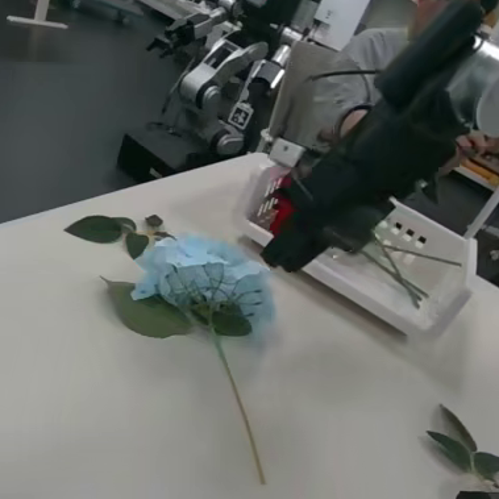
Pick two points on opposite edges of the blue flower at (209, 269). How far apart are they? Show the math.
Real size ≈ 7.7 cm
Opposite edges: (201, 307), (215, 241)
Size in the image = √((215 − 201)² + (307 − 241)²) = 67 px
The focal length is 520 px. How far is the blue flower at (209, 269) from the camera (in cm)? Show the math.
Distance = focal length × real size ÷ size in the image = 520 × 7.7 ÷ 67 = 59.8 cm
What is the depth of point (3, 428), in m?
0.41
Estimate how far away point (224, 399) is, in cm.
53.1
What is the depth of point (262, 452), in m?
0.49
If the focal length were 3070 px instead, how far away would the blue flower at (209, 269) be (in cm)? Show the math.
Distance = focal length × real size ÷ size in the image = 3070 × 7.7 ÷ 67 = 352.8 cm
